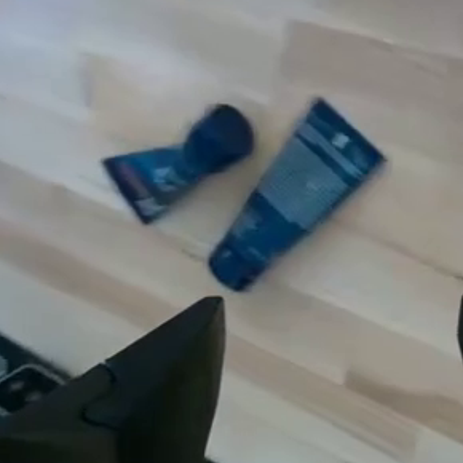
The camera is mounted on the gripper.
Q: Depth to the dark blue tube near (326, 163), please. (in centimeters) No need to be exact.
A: Roughly 25 cm.
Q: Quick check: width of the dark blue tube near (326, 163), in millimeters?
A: Roughly 37 mm.
